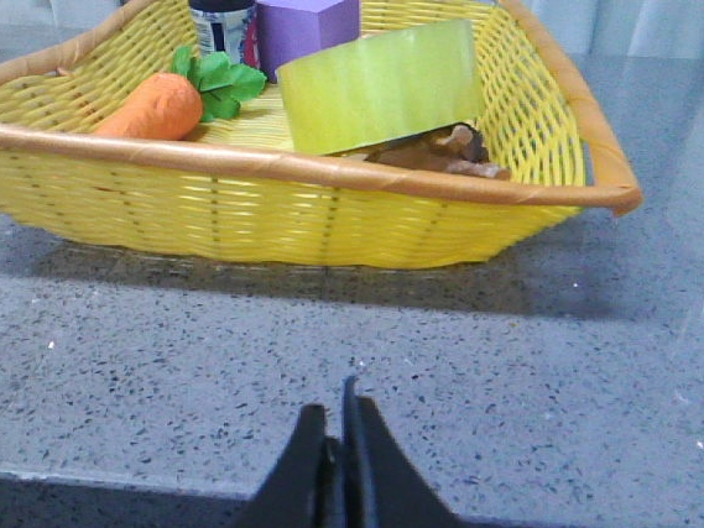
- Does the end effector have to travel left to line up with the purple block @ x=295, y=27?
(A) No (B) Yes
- (B)
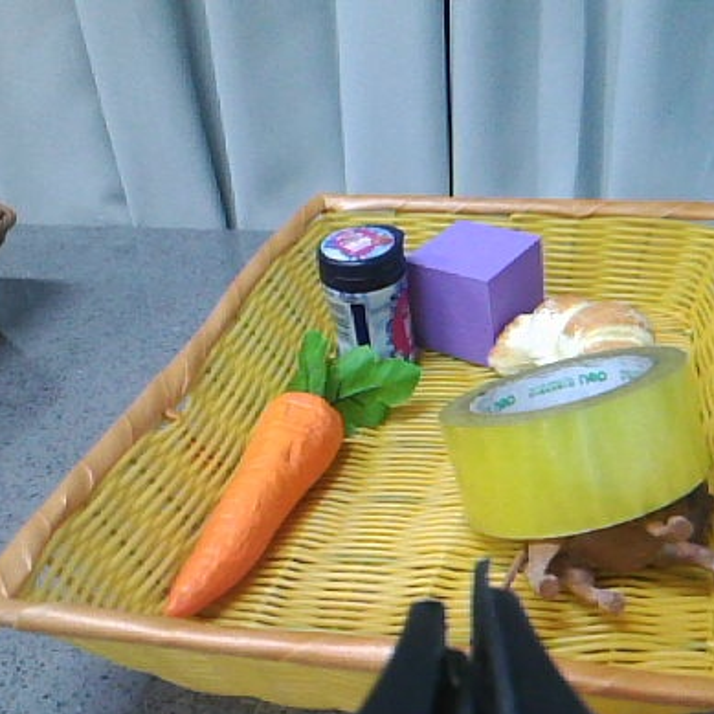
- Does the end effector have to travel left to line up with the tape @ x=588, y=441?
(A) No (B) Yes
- (A)
